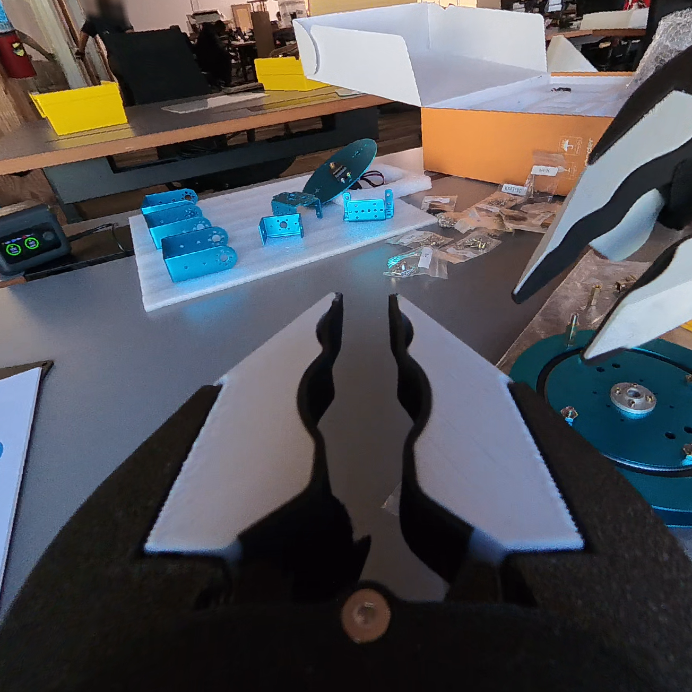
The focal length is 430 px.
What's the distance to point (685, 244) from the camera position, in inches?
5.6 inches
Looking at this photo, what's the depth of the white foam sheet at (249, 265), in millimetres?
434 millimetres
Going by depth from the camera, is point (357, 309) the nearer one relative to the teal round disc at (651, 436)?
Nope
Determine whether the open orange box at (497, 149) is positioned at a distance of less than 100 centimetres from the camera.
Yep
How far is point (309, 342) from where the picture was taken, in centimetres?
10.8 centimetres
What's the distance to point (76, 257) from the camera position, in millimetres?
521 millimetres
